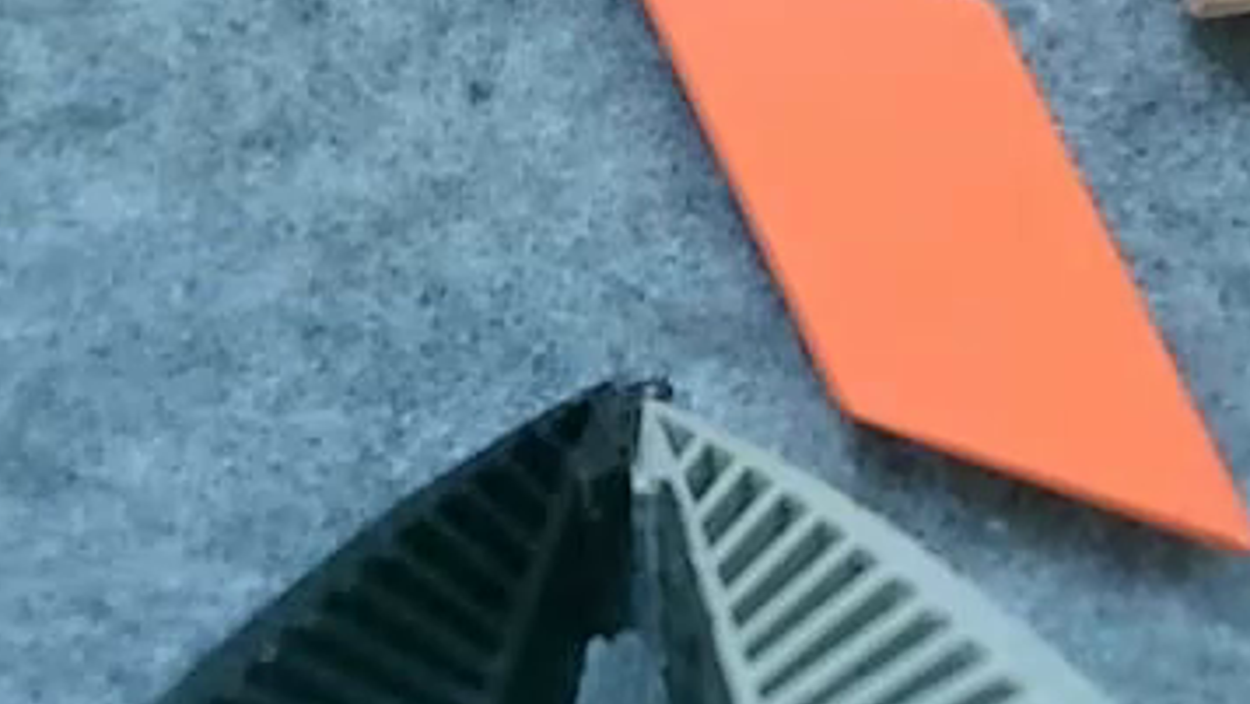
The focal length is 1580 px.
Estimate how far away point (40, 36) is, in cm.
13.5
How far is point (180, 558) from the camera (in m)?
0.134
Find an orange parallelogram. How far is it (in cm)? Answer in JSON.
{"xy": [922, 204], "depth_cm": 12.3}
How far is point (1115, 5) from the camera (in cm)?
13.2
